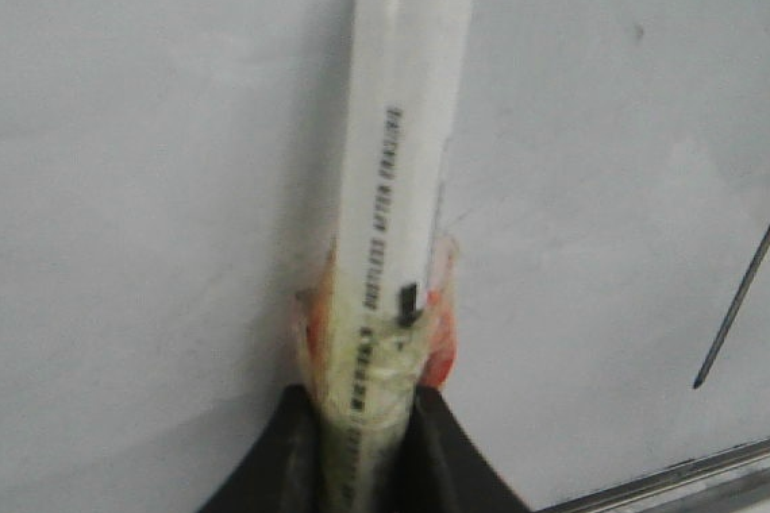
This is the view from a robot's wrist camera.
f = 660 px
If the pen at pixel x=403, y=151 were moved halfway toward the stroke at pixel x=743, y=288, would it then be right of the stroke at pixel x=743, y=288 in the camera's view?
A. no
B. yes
A
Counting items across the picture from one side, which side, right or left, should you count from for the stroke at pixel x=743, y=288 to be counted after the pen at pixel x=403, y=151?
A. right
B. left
B
